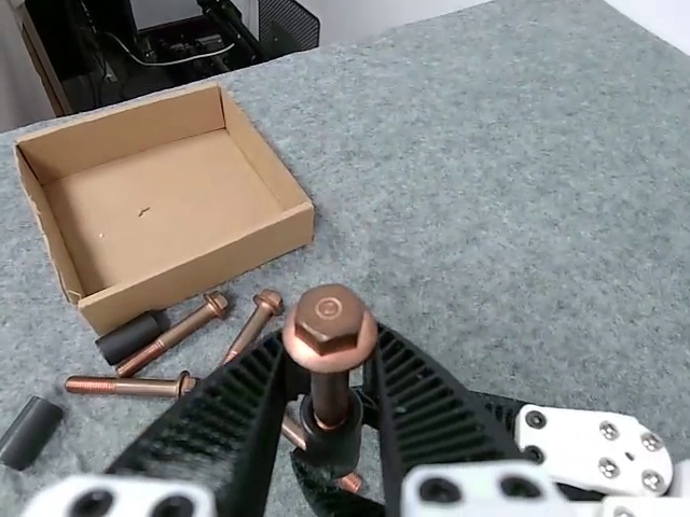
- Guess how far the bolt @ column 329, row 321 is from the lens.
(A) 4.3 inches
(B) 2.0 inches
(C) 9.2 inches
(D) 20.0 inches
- (A) 4.3 inches
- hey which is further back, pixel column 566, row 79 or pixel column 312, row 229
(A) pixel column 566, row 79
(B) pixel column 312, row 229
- (A) pixel column 566, row 79
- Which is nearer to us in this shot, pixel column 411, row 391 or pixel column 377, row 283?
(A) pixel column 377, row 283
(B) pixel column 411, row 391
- (B) pixel column 411, row 391
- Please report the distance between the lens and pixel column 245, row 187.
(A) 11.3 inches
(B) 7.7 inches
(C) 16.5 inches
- (C) 16.5 inches
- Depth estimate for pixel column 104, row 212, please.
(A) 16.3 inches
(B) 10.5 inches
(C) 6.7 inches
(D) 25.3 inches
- (A) 16.3 inches
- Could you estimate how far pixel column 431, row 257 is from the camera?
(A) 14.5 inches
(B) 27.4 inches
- (A) 14.5 inches
